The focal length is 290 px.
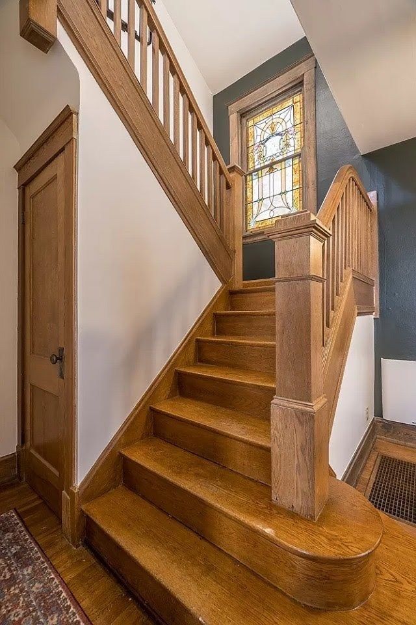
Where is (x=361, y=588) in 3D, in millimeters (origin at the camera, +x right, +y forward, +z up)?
(515, 981, -926)

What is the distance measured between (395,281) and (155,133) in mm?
2281

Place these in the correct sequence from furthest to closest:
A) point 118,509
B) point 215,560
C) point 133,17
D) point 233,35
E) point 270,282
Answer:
point 233,35 > point 270,282 > point 133,17 > point 118,509 > point 215,560

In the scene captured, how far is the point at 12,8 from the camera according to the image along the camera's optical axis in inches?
58.1

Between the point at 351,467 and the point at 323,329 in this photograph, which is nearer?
the point at 323,329

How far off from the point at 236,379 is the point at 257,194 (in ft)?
9.38

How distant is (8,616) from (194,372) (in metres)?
1.28

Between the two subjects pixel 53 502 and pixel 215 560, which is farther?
pixel 53 502

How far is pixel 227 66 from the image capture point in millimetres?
3795

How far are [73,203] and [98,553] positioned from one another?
1682 mm

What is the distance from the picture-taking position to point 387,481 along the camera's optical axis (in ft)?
6.48

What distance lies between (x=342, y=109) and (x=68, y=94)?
6.10 feet

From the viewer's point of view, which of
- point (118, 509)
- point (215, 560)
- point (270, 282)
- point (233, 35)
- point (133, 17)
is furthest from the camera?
point (233, 35)

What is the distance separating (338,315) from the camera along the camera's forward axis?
1664mm

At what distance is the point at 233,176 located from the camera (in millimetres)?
2600

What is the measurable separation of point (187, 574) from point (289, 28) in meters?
4.79

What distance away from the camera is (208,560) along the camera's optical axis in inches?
45.0

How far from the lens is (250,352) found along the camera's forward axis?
1885 mm

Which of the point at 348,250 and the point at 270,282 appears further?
the point at 270,282

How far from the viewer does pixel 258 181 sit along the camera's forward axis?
374 centimetres

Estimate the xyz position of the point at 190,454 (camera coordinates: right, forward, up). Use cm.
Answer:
(-9, 159, -77)

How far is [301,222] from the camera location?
111 centimetres

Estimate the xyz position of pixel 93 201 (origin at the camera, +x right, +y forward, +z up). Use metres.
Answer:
(-0.60, 1.53, 0.58)
